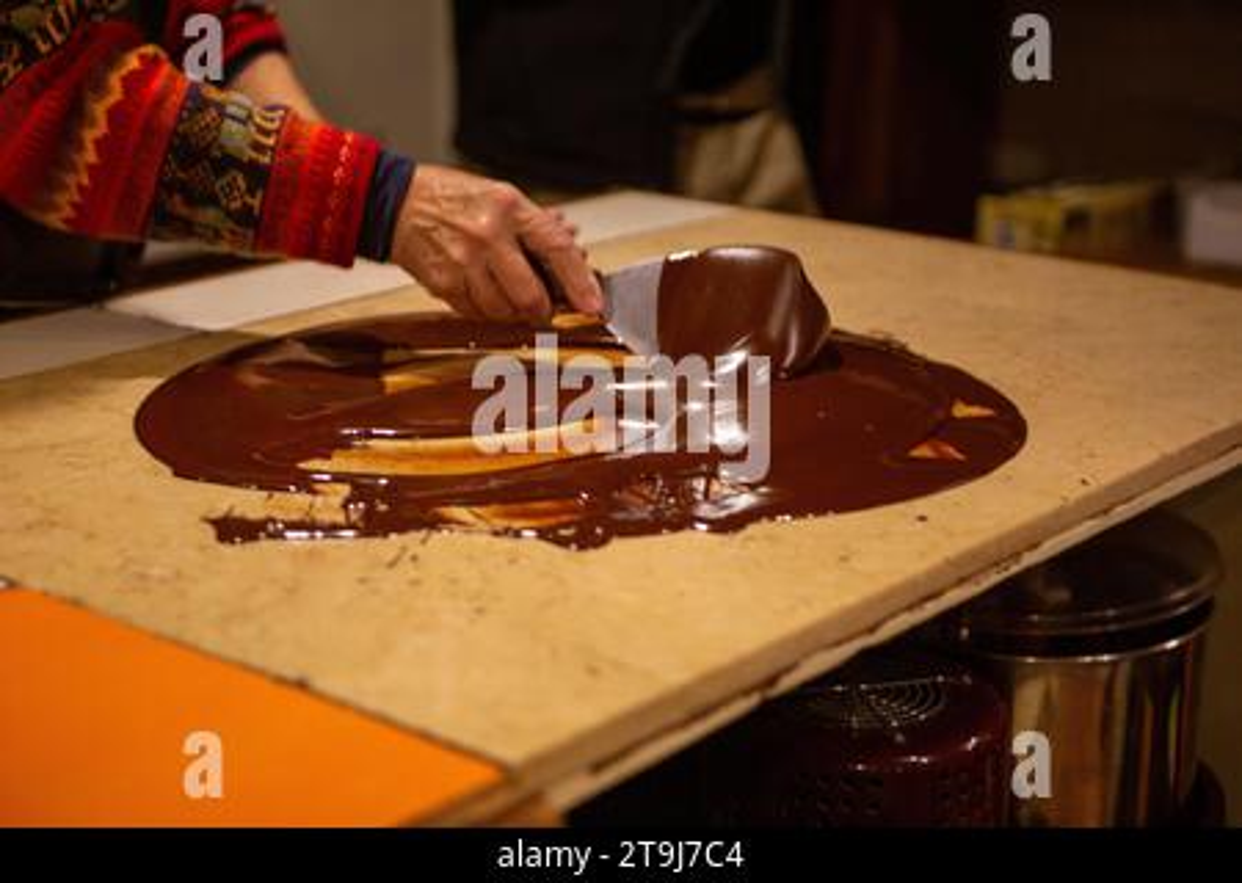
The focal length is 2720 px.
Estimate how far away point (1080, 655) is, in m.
1.62
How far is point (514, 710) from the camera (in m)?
1.25
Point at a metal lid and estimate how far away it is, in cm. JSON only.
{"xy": [1102, 586], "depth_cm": 166.7}
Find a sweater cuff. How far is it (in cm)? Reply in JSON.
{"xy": [316, 194], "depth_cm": 165.6}
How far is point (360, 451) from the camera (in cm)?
151.2
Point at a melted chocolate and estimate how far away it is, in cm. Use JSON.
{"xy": [442, 481], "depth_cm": 146.8}
